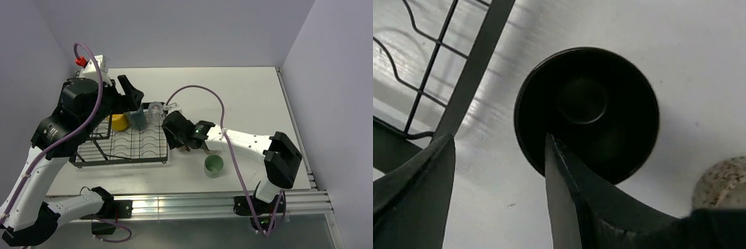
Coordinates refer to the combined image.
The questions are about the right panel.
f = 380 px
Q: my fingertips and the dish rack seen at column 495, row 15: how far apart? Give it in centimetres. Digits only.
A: 7.9
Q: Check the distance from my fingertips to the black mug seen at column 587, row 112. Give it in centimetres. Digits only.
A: 11.5
